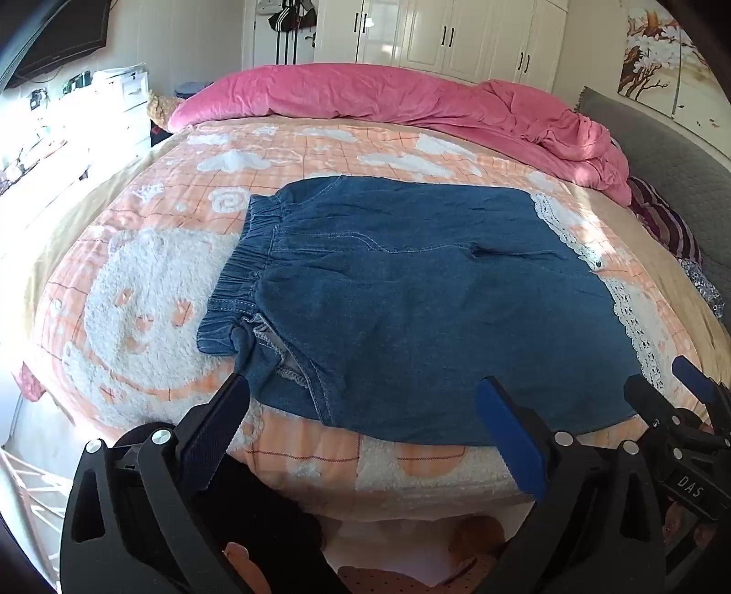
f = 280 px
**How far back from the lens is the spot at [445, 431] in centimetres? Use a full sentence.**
The distance from the camera to the spot at [445, 431] is 16.6 centimetres.

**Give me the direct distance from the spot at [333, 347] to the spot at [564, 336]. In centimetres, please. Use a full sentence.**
The spot at [564, 336] lies at a distance from the spot at [333, 347] of about 21.9 centimetres.

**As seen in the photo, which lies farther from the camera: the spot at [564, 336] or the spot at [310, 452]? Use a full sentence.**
Comparing the spot at [564, 336] with the spot at [310, 452], the object at greater depth is the spot at [564, 336].

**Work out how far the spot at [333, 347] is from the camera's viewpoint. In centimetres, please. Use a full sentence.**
From the lens, the spot at [333, 347] is about 18.0 centimetres away.

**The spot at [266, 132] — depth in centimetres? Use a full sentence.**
The spot at [266, 132] sits 55.1 centimetres from the camera.

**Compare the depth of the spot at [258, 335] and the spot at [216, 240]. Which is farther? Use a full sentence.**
Looking at the spot at [258, 335] and the spot at [216, 240], the one further back is the spot at [216, 240].

